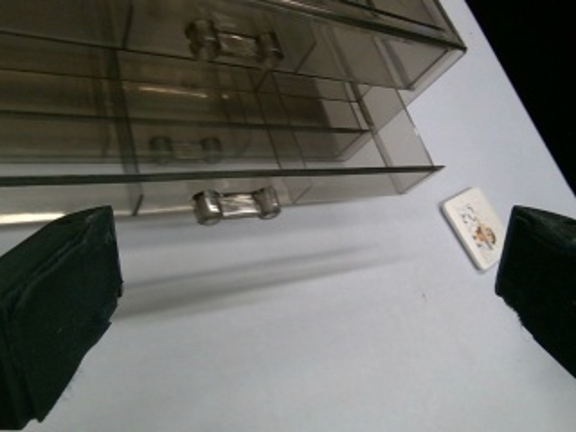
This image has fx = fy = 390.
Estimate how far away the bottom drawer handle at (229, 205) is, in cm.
15.4
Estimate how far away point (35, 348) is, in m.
0.062
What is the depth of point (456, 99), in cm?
38.3
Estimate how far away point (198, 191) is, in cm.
14.1
